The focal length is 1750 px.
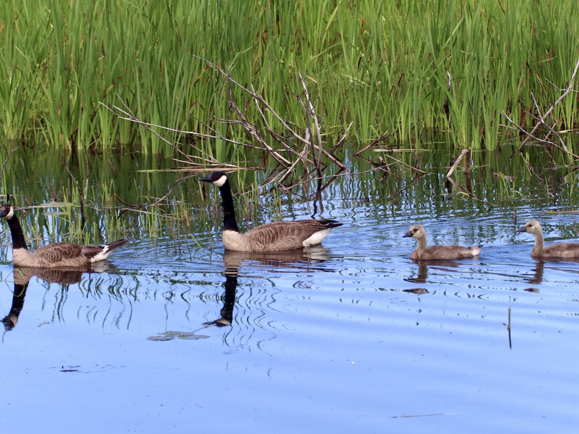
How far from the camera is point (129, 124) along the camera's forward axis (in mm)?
32545

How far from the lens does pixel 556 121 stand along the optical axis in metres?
32.3

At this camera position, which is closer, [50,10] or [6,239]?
[6,239]

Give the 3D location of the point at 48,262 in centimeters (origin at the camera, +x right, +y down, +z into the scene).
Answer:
(-263, 50, 1917)

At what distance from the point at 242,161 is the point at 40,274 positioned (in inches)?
504

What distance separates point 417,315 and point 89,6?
15944mm

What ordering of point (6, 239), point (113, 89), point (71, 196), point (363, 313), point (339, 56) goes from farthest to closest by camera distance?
point (339, 56), point (113, 89), point (71, 196), point (6, 239), point (363, 313)

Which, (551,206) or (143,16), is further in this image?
(143,16)

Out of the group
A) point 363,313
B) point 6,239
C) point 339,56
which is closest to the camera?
point 363,313

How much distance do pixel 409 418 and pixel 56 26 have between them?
1987cm

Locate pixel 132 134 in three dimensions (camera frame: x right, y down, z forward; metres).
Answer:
(-3.04, -1.59, 33.92)

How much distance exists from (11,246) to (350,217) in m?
4.70

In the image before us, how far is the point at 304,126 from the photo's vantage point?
107 feet

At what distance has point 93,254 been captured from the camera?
760 inches

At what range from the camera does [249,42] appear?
30.1m

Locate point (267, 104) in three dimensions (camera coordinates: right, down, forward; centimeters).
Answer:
(-32, -164, 2558)

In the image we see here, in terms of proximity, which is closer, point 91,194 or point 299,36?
point 91,194

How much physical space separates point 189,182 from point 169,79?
1841mm

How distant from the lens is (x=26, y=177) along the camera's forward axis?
29.1m

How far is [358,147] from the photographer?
3437 cm

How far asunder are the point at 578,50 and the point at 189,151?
7478mm

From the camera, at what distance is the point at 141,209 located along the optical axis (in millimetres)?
24588

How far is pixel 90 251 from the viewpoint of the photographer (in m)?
19.3
